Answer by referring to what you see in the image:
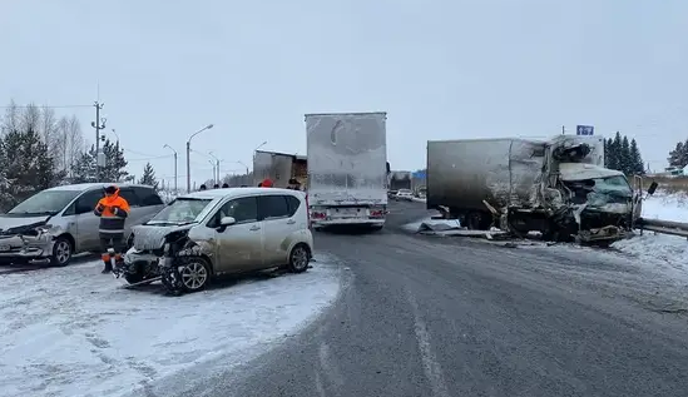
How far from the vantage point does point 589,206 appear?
711 inches

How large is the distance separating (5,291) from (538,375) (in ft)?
30.0

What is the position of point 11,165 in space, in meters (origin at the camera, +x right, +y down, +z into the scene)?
(-14.54, -1.44, 28.76)

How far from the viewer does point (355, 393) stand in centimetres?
557

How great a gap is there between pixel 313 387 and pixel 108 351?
265cm

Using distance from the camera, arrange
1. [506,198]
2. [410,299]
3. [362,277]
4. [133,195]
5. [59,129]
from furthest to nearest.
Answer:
[59,129]
[506,198]
[133,195]
[362,277]
[410,299]

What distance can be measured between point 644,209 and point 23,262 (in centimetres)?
2758

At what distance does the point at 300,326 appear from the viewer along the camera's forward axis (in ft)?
27.1

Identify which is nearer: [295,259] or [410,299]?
[410,299]

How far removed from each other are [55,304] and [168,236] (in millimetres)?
1941

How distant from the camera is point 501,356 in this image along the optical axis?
6.59 meters

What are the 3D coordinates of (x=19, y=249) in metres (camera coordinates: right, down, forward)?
(-6.89, 1.08, 14.02)

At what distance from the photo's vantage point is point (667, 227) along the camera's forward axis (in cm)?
1794

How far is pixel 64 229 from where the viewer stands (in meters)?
14.7

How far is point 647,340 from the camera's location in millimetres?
7215

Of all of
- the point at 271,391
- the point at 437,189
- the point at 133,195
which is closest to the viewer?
the point at 271,391

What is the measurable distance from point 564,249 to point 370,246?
5.30 meters

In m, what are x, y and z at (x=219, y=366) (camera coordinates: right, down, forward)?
(-1.23, 1.66, 6.53)

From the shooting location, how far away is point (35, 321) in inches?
340

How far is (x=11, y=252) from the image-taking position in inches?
552

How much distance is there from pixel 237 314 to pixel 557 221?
12842 millimetres

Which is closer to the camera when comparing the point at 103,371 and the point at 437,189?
the point at 103,371

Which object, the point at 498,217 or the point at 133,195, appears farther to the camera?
the point at 498,217
